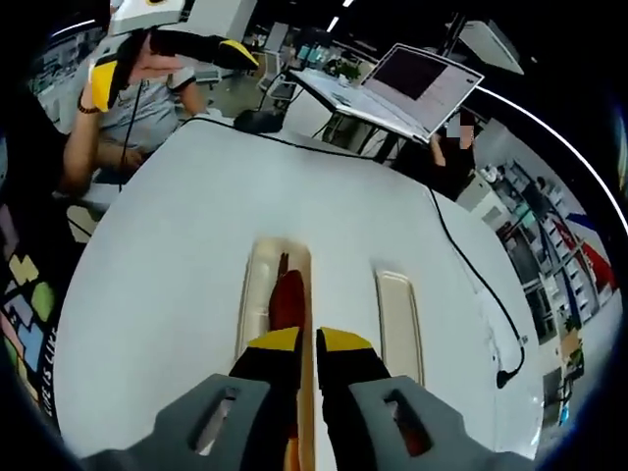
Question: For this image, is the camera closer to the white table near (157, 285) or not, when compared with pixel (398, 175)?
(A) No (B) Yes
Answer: B

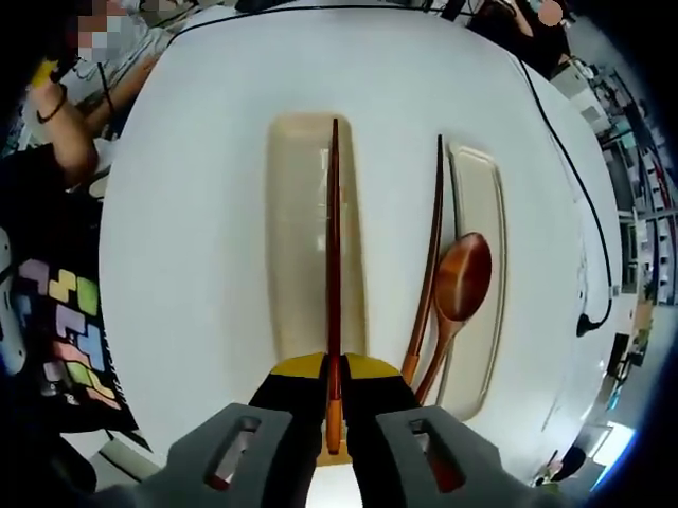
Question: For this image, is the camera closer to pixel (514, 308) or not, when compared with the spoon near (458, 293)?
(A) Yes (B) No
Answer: B

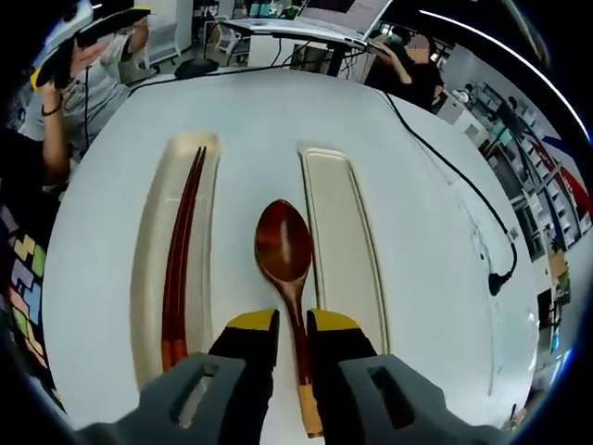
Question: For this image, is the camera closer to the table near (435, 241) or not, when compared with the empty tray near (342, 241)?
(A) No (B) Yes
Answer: A

